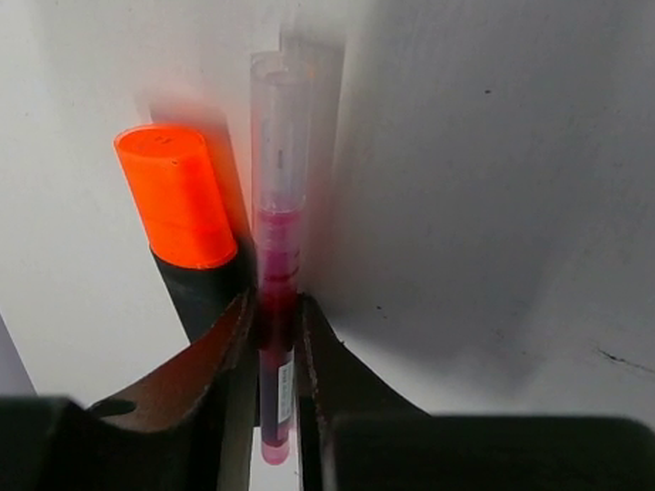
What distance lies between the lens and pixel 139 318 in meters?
0.210

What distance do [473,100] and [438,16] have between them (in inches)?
0.59

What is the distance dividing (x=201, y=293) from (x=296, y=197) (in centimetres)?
4.2

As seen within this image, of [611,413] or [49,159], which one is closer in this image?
[611,413]

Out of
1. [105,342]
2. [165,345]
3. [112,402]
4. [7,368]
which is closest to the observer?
[112,402]

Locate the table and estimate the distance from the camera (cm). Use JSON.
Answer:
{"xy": [532, 109], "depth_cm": 9.0}

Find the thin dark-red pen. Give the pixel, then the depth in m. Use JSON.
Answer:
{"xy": [277, 253], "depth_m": 0.127}

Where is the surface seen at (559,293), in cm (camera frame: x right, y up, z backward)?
(4.4, -0.9, -10.7)

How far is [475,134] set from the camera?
0.320ft

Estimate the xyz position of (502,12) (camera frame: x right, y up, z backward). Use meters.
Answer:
(0.026, 0.035, -0.084)

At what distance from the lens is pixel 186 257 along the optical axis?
136 mm

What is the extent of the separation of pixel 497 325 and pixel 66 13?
0.125m

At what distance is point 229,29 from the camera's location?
111 millimetres

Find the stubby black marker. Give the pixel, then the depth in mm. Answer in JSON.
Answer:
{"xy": [183, 223], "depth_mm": 129}

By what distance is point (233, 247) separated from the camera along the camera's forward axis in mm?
142

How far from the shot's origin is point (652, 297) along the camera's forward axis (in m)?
0.098

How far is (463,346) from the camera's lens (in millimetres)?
128

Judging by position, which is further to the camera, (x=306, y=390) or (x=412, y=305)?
(x=412, y=305)

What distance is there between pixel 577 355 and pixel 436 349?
31 millimetres

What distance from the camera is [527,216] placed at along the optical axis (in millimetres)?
101
